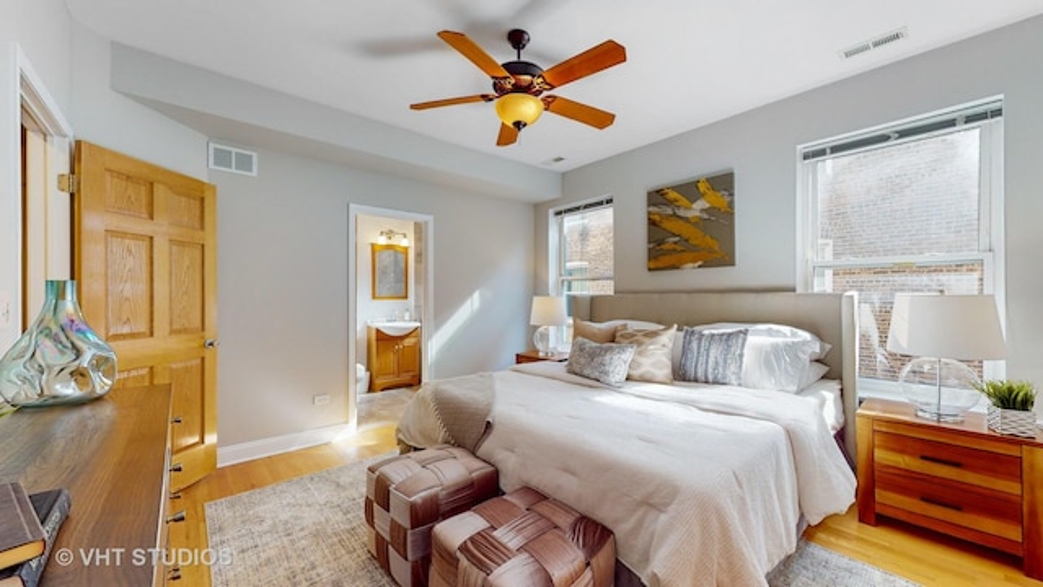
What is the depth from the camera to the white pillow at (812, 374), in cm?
267.4
